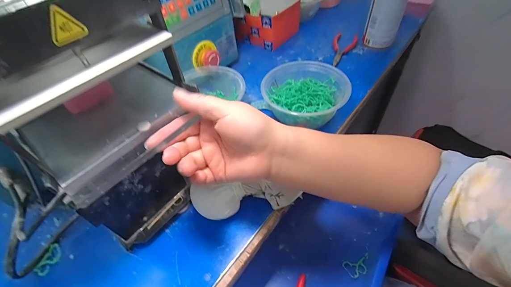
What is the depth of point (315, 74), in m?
0.386
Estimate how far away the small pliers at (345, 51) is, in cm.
55.2
